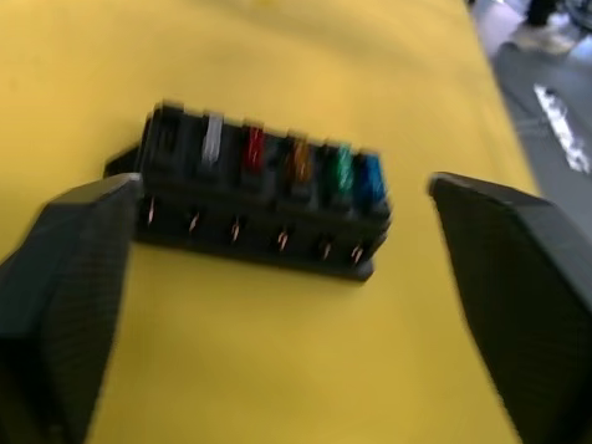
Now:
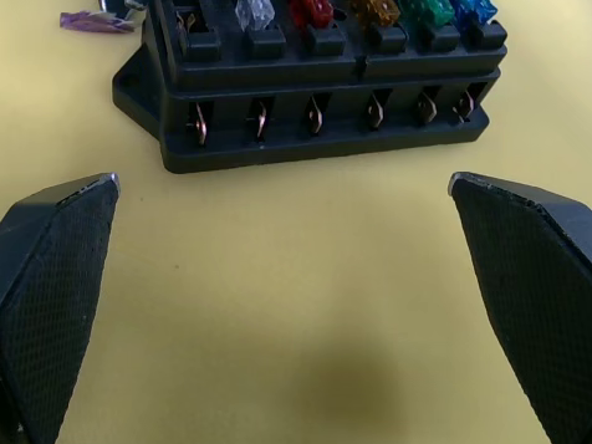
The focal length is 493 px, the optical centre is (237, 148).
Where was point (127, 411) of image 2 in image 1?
out of view
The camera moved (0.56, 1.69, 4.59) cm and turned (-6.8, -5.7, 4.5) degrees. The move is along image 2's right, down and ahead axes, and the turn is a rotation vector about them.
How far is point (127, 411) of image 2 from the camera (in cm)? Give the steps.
In image 1: out of view, so can't triangulate
Depth: about 8.9 cm
